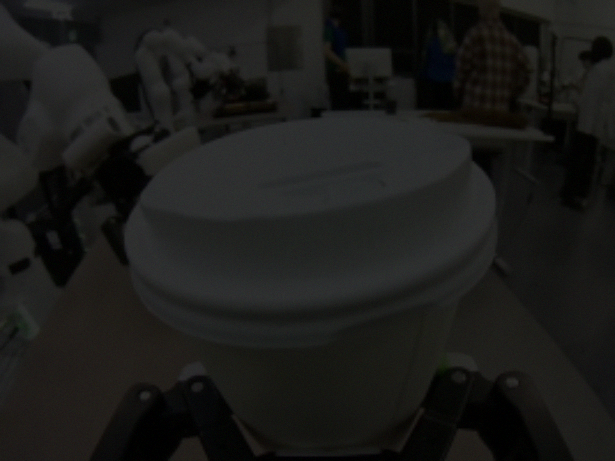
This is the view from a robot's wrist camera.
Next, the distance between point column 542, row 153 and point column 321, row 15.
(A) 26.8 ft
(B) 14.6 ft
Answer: B
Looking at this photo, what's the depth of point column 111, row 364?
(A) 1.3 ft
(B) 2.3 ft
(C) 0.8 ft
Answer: A
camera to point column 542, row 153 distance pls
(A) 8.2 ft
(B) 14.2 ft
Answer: B
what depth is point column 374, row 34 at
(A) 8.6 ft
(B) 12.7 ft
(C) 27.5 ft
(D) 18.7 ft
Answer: D
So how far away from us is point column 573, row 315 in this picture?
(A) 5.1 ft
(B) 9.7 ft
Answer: A
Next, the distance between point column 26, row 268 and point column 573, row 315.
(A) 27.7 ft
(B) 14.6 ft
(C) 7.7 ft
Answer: C
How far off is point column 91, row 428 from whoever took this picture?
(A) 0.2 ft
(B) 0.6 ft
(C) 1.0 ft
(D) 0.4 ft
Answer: C
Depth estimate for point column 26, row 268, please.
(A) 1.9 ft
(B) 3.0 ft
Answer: A
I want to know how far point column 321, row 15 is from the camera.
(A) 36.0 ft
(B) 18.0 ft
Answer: B
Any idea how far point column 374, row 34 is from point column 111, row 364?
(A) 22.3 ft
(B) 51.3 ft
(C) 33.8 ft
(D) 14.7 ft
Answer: A
